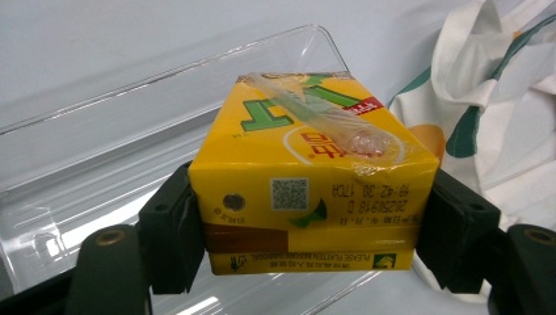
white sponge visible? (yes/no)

No.

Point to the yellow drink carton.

[308, 190]

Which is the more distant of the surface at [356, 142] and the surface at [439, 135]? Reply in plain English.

Between the surface at [439, 135] and the surface at [356, 142], the one that lies farther from the camera is the surface at [439, 135].

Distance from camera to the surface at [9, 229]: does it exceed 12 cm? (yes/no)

Yes.

